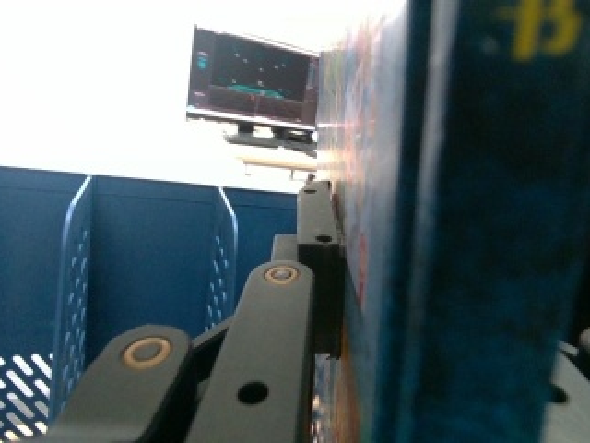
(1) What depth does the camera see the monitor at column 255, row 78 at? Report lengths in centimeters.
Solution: 166.9 centimeters
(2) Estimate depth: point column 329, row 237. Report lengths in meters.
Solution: 0.095 meters
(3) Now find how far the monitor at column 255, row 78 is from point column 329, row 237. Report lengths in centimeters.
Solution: 169.2 centimeters
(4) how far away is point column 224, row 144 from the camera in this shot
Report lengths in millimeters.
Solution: 1660 millimeters
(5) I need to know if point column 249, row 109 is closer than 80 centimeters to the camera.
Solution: no
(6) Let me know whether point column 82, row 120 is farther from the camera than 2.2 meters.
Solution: no
